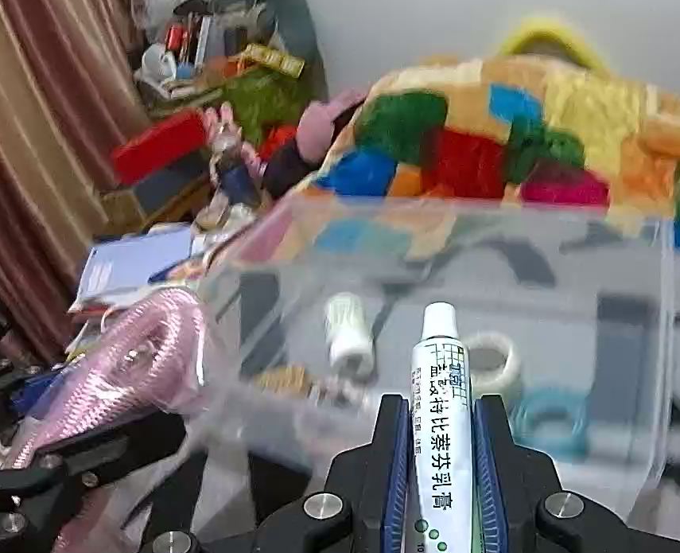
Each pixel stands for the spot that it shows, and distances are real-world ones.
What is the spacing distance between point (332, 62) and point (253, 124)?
0.452 metres

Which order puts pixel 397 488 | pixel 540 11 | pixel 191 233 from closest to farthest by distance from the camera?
pixel 397 488
pixel 191 233
pixel 540 11

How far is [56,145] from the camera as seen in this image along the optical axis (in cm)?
154.7

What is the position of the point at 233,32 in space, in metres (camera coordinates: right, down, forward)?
(-0.446, -0.931, 1.708)

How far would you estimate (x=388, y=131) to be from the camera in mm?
763

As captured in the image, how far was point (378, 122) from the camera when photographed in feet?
2.534

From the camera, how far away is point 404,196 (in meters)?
0.731

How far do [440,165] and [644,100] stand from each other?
37.6cm

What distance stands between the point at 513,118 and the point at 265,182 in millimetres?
634

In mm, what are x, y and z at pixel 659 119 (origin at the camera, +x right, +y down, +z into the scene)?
(506, -264, 645)

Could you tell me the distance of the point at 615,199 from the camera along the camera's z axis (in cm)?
63.7

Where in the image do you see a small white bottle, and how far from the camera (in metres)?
[350,332], 0.286 metres

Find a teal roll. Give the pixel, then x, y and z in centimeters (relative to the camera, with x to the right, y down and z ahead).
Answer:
(553, 416), at (10.3, 6.9, 21.8)

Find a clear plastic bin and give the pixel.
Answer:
(620,321)

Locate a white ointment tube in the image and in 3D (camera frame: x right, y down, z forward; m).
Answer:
(443,464), at (0.021, 0.040, 0.097)

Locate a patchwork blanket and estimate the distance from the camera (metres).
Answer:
[604, 146], 0.706 metres

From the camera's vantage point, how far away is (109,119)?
66.33 inches

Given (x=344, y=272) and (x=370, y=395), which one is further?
(x=344, y=272)

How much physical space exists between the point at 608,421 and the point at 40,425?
0.820 ft

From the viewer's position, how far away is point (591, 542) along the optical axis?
60mm

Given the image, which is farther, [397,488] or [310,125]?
[310,125]

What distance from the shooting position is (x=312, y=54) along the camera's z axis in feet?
5.755
